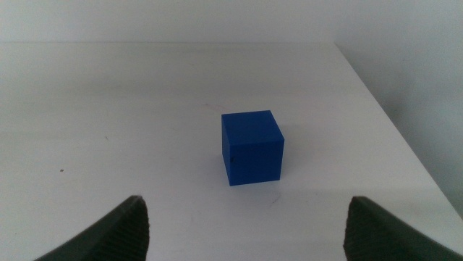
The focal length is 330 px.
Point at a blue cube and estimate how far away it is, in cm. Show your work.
Pixel: (253, 140)
Endpoints: (250, 112), (256, 182)
Span in the image = sqrt((256 - 250)^2 + (182 - 112)^2) = 70 px
Actual span: about 6.7 cm
Distance = focal length * actual span / span in the image = 330 * 6.7 / 70 = 31.6 cm
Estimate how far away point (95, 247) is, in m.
0.08
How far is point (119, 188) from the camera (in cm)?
30.9
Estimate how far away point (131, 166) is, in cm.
33.6
